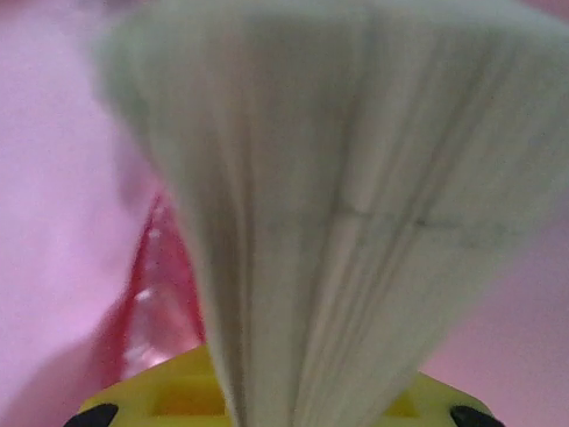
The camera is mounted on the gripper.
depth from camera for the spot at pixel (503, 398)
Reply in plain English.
Relative to the camera, the spot at pixel (503, 398) sits at a depth of 193 mm.
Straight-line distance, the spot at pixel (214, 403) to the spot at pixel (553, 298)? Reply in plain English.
The segment joining the spot at pixel (214, 403) and the spot at pixel (553, 298) has a length of 142 mm.
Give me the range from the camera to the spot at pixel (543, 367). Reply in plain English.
The range from the camera to the spot at pixel (543, 367) is 174 mm.
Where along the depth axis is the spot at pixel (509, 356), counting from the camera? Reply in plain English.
The range from the camera to the spot at pixel (509, 356) is 186 mm.
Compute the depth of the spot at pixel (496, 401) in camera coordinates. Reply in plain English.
Along the camera's viewing axis, the spot at pixel (496, 401) is 196 mm out.
